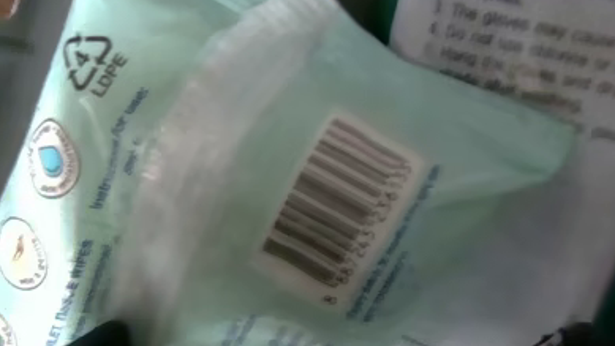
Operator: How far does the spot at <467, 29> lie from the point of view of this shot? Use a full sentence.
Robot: The depth at the spot at <467, 29> is 3.3 inches.
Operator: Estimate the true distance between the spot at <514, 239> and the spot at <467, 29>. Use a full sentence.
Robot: The spot at <467, 29> lies at a distance from the spot at <514, 239> of about 1.4 inches.
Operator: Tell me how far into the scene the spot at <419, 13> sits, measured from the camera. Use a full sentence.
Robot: In this image, the depth of the spot at <419, 13> is roughly 3.3 inches.
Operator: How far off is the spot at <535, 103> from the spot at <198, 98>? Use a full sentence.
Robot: distance from the spot at <198, 98> to the spot at <535, 103> is roughly 2.2 inches
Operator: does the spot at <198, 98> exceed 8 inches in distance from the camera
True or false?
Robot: False.
